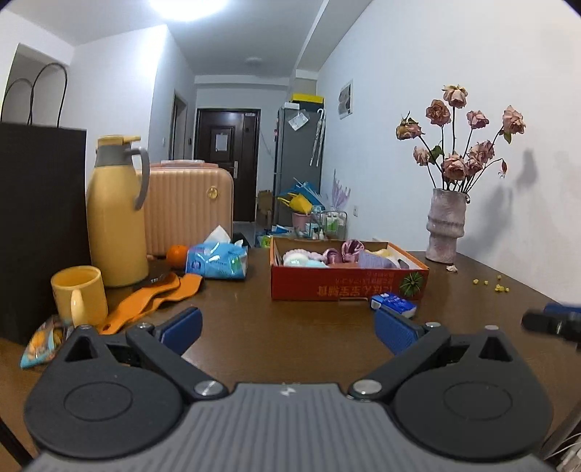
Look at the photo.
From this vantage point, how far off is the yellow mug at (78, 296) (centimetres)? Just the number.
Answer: 28.7
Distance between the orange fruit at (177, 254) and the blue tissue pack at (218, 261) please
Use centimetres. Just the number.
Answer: 11.2
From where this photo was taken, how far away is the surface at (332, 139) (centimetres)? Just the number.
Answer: 273.6
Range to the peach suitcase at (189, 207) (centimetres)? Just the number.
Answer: 63.2
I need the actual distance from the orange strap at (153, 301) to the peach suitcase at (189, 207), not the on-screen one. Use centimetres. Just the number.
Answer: 28.2
